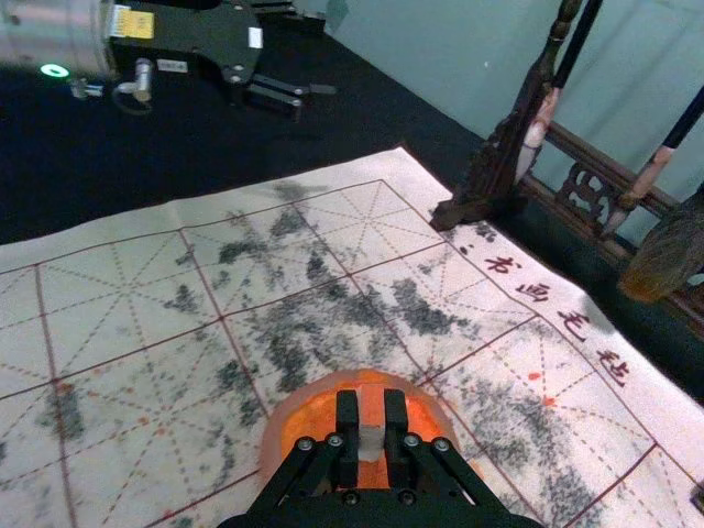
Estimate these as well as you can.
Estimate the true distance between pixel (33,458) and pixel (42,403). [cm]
3 cm

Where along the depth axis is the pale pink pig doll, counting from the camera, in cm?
Not in view

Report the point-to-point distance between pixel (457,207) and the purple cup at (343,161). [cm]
No purple cup in this image

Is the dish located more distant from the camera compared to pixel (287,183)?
No

